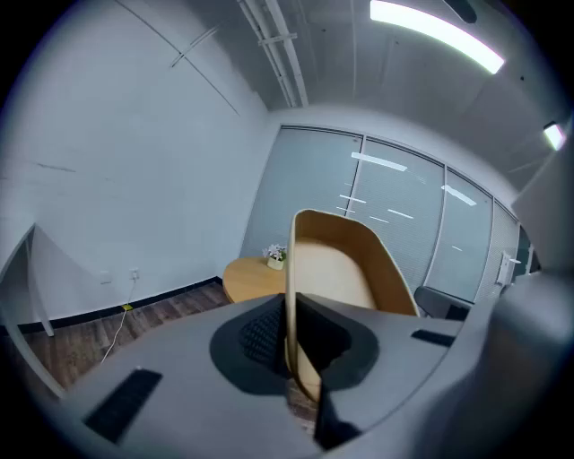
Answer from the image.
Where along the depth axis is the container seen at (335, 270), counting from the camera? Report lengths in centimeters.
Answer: Approximately 15.7 centimeters.
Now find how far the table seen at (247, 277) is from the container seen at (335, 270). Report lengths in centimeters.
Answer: 70.8 centimeters or so.
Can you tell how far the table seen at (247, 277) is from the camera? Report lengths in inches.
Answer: It's roughly 29.7 inches from the lens.
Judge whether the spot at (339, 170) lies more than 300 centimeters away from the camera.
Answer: No
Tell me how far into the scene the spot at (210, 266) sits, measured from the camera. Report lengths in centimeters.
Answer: About 135.7 centimeters from the camera.
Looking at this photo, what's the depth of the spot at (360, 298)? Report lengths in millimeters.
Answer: The spot at (360, 298) sits about 140 millimeters away.
